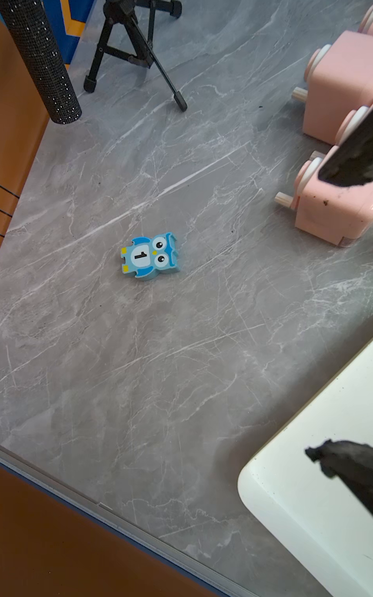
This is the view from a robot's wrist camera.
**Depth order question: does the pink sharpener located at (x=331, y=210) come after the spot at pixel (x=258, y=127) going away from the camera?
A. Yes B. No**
B. No

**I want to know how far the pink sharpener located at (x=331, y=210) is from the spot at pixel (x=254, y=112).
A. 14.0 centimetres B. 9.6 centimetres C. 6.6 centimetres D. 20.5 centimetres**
D. 20.5 centimetres

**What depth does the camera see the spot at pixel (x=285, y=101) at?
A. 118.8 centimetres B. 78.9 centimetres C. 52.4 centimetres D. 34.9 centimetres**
D. 34.9 centimetres

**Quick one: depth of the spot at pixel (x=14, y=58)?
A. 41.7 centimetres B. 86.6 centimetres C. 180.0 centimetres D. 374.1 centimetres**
A. 41.7 centimetres

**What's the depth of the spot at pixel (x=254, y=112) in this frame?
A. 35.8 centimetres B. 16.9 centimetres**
A. 35.8 centimetres

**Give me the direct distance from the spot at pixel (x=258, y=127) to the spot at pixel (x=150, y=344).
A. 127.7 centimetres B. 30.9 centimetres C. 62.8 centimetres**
B. 30.9 centimetres

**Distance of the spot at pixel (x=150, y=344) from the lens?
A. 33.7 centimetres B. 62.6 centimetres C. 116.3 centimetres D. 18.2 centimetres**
A. 33.7 centimetres

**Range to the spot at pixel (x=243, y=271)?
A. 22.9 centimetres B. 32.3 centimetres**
B. 32.3 centimetres

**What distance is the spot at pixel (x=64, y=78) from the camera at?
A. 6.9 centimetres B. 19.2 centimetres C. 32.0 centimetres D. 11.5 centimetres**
C. 32.0 centimetres

